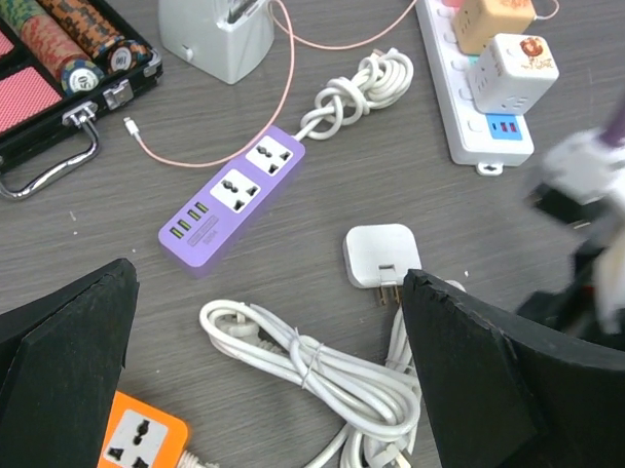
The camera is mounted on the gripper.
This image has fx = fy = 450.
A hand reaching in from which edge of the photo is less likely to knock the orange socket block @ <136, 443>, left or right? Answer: Right
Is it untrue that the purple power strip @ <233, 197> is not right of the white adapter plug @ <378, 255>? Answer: No
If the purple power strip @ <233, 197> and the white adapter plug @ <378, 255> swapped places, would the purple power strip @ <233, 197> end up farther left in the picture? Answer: No
